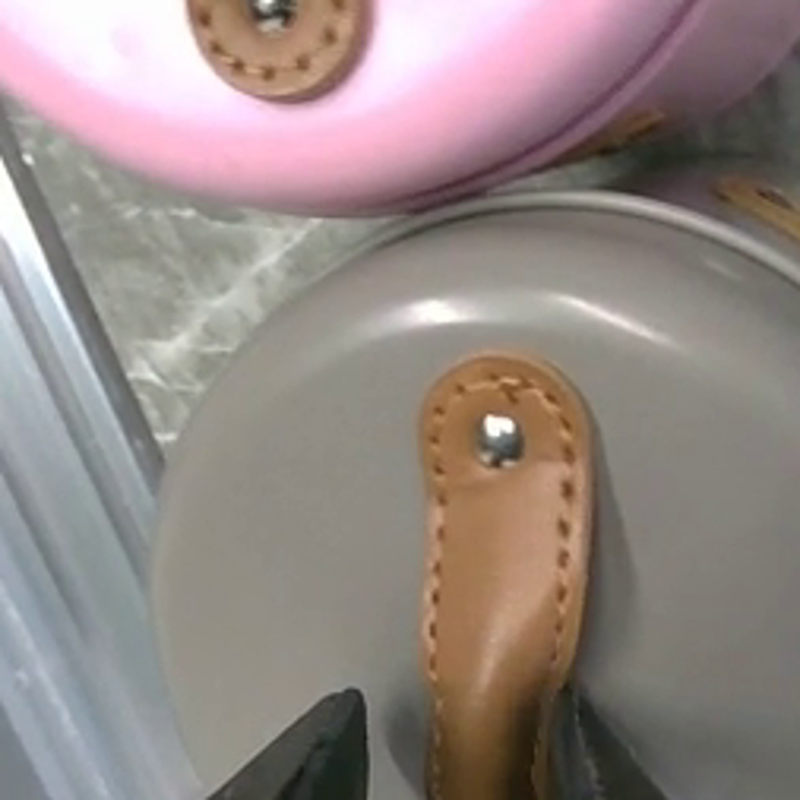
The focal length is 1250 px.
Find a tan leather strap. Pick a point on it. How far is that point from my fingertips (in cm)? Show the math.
Where the fingertips would meet: pixel (453, 723), depth: about 14.9 cm
Tan leather strap: pixel (507, 434), depth: about 13.3 cm
Forward = object depth - fingertip depth = 13.3 - 14.9 = -1.6 cm
Right of the fingertips: about 0.6 cm
Down from the fingertips: about -3.3 cm
Distance = sqrt(forward^2 + right^2 + down^2) = sqrt((-1.6)^2 + 0.6^2 + (-3.3)^2) = 3.7 cm
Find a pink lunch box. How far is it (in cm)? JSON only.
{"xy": [289, 14], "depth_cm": 12.5}
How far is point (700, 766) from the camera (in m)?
0.143
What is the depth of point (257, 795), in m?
0.109
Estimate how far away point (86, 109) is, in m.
0.139
